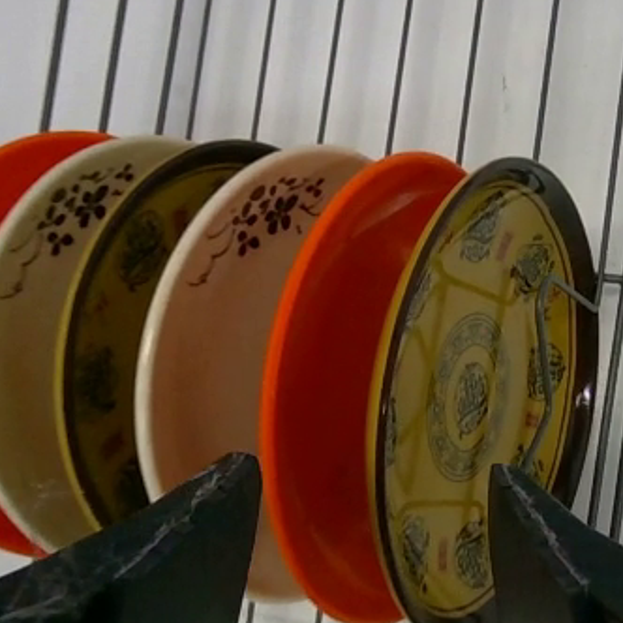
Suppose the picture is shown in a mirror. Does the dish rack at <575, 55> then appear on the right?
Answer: no
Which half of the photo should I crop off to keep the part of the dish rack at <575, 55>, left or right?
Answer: left
